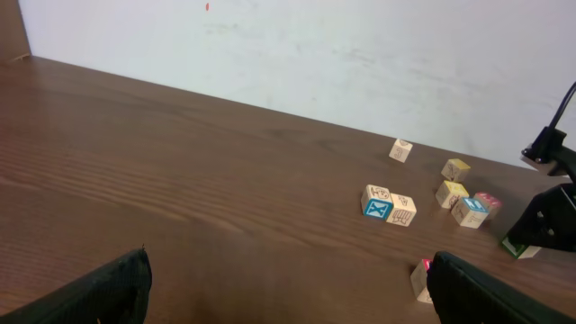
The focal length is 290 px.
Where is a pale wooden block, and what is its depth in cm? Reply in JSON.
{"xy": [456, 169], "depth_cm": 50.4}
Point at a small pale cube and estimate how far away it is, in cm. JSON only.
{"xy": [402, 214], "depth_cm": 37.3}
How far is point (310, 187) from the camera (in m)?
0.414
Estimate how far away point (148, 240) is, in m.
0.285
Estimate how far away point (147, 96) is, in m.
0.545
